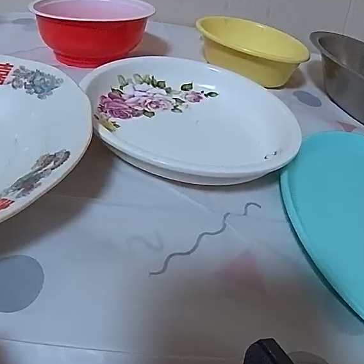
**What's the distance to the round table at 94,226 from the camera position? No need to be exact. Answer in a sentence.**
The camera is 183 mm from the round table at 94,226.

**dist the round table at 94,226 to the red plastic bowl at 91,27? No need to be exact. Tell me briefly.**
Around 182 mm.

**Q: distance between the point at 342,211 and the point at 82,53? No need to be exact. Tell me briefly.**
Roughly 234 mm in a straight line.

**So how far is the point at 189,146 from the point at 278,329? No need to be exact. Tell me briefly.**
Somewhere around 131 mm.

